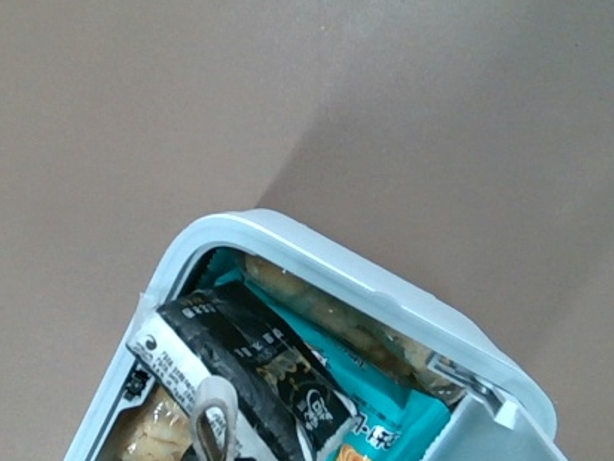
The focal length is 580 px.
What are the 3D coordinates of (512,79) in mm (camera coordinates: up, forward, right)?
(73, 297, 100)

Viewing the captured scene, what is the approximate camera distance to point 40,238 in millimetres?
322

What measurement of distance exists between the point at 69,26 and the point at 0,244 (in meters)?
0.130

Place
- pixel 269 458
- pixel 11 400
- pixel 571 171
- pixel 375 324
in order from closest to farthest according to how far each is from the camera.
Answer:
pixel 269 458
pixel 375 324
pixel 571 171
pixel 11 400

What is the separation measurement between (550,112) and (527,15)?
0.048 m

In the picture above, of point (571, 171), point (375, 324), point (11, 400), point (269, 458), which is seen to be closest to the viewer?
point (269, 458)

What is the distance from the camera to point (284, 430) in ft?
0.608

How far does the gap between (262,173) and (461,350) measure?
152 millimetres

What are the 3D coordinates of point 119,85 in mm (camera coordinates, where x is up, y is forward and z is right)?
(78, 310, -102)

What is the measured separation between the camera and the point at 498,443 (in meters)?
0.207

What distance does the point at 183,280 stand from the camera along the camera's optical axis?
200mm

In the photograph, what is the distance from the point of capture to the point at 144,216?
1.038ft

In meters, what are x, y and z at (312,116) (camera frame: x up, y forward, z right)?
(0.058, 0.306, 0.002)

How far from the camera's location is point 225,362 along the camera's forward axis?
189 mm

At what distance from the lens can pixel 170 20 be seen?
0.306 m

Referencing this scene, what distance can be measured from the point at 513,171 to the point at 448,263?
0.183 feet

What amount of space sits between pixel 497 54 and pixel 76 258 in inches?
9.77

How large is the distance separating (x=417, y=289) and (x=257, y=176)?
0.338ft

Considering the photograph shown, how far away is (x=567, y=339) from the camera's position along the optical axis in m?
0.307

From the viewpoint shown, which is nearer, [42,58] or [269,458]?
[269,458]

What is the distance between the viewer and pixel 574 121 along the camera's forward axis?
29.7 cm

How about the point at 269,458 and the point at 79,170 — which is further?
the point at 79,170

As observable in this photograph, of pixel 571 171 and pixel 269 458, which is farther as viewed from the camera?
pixel 571 171
